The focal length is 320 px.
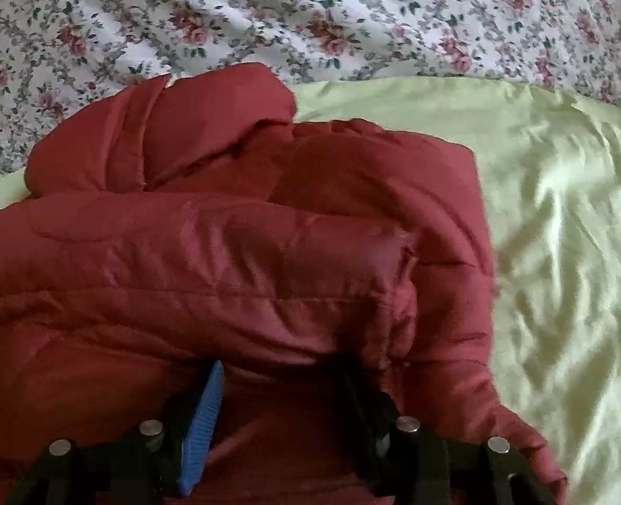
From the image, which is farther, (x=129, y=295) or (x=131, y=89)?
(x=131, y=89)

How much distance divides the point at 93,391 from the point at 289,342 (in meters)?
0.078

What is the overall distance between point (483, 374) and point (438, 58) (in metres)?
0.335

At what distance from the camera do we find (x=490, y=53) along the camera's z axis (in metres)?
0.285

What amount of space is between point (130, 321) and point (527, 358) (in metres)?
0.183

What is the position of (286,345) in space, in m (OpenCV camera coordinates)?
(-0.008, 0.030, 0.100)

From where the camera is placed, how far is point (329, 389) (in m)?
0.104

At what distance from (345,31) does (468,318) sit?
31.0 centimetres

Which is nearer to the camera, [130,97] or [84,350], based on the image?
[84,350]

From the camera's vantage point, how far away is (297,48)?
0.293m

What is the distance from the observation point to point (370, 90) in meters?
0.305

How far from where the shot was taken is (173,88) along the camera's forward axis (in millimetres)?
210

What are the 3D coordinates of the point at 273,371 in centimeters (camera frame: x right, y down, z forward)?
(-1.2, 4.1, 10.5)

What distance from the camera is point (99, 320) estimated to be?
0.336ft

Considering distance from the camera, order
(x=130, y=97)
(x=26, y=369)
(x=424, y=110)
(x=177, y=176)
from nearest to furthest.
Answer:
(x=26, y=369), (x=177, y=176), (x=130, y=97), (x=424, y=110)

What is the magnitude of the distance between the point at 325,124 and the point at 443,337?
0.543 ft

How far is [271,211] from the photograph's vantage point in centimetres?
10.8

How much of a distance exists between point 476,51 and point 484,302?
33.8cm

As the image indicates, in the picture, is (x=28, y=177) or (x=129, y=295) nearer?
(x=129, y=295)

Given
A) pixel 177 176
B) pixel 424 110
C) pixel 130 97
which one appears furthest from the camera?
pixel 424 110

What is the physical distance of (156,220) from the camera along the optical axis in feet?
0.347

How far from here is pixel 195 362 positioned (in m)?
0.104

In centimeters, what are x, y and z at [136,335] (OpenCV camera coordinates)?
(-6.4, 3.0, 10.2)
